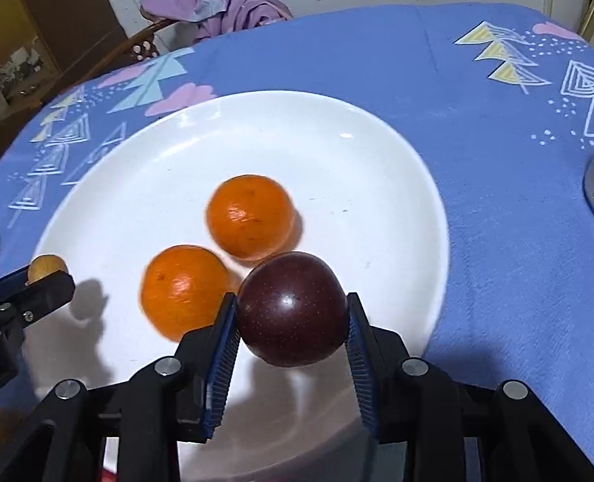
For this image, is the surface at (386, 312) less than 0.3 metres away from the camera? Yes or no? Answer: yes
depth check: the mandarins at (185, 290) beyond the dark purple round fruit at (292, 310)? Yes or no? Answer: yes
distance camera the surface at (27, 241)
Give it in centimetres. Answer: I'd estimate 26.5 centimetres.
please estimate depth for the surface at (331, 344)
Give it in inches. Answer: Its depth is about 4.3 inches.
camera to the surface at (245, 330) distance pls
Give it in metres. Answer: 0.110 metres, roughly.
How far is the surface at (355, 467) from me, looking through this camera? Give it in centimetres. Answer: It's 12.6 centimetres away.
